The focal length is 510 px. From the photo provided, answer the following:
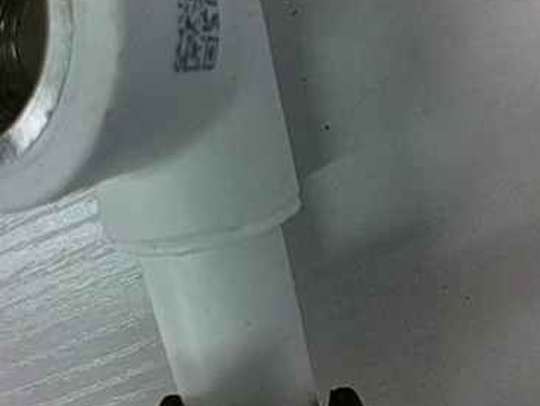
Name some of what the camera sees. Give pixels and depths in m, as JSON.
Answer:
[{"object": "tee", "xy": [205, 155], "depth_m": 0.071}]

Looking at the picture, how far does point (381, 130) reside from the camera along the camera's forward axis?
10.3 cm

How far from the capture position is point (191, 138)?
0.221ft

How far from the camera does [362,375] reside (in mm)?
112

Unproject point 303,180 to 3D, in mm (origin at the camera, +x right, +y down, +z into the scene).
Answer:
(7, -4, 103)

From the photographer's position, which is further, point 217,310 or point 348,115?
point 348,115

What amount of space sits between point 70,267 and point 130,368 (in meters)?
0.026

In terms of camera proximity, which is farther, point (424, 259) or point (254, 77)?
point (424, 259)

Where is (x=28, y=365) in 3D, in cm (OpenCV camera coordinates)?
(-5.6, 3.9, 10.6)

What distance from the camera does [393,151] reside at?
10.4cm

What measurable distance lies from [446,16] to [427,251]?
51 mm

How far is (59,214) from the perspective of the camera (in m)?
0.101

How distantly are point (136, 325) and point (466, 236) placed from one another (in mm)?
75

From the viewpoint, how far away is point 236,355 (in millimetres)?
79

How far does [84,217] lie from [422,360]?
8.2 cm

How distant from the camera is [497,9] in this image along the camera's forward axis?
0.100 m

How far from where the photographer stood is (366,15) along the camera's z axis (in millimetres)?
98

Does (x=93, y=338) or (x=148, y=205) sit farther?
(x=93, y=338)
